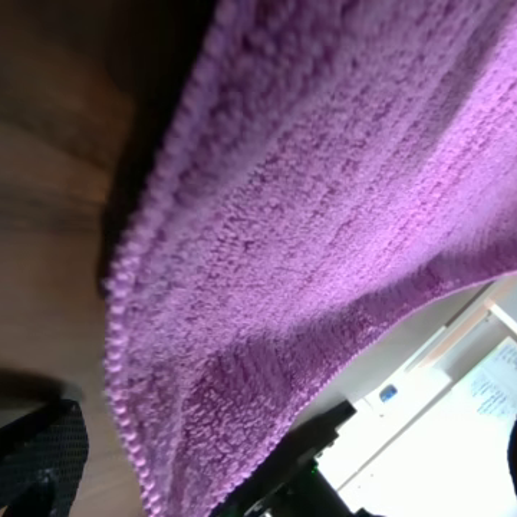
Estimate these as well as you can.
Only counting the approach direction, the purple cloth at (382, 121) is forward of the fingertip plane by 2.4 cm.
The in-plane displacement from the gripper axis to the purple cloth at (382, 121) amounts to 1.9 cm right and 5.6 cm up.
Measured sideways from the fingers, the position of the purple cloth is 1.9 cm right.
